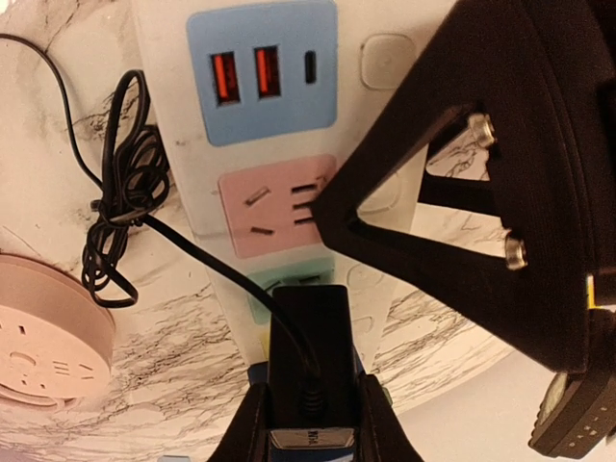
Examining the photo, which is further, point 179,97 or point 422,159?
point 422,159

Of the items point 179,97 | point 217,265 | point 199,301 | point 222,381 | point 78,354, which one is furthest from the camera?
point 222,381

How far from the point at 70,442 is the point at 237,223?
0.438 m

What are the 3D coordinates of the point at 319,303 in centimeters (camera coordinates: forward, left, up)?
(10.4, -0.6, -2.4)

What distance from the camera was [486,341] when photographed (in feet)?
1.177

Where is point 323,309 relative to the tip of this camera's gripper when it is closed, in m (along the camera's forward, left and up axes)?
(0.008, -0.006, 0.027)

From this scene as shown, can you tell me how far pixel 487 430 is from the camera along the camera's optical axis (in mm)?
440

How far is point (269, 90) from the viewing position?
0.073m

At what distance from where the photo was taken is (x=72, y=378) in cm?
13.9

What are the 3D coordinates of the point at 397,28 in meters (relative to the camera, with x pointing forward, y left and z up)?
(0.069, -0.024, 0.049)

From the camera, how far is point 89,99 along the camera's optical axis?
0.087 metres

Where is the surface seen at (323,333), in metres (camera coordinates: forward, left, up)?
(0.096, -0.007, -0.031)

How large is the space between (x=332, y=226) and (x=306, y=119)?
32 mm

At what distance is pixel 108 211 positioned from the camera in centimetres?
9.4

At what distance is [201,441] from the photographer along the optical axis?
1.140ft

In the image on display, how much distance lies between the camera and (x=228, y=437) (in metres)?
0.065

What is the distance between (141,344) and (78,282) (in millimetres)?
63

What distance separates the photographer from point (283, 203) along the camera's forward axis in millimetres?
98

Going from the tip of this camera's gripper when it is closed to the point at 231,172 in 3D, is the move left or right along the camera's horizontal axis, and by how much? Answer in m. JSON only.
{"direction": "left", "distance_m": 0.019}

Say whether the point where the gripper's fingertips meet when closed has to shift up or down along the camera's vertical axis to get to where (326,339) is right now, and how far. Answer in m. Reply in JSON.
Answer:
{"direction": "up", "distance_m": 0.019}

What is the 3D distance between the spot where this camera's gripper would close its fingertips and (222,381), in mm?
167

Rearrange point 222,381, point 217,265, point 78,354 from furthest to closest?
point 222,381
point 78,354
point 217,265

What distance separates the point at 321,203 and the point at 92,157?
82mm

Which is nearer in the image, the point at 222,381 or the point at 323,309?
the point at 323,309

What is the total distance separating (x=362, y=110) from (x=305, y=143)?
0.018 m

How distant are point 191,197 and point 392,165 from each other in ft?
0.178
